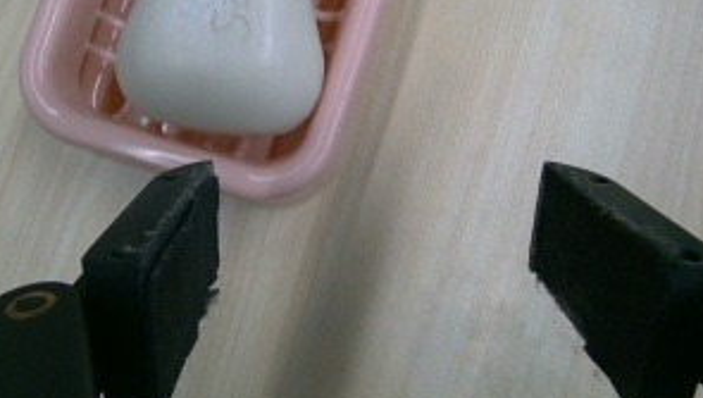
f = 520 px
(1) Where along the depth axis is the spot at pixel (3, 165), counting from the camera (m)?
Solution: 0.155 m
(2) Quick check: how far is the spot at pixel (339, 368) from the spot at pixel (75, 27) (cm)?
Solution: 12.3 cm
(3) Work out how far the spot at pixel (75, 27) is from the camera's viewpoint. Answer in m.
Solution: 0.133 m
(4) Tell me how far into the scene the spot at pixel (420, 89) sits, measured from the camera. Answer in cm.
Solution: 16.3 cm
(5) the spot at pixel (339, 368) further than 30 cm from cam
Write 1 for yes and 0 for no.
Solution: 0
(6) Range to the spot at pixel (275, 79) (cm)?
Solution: 11.9 cm
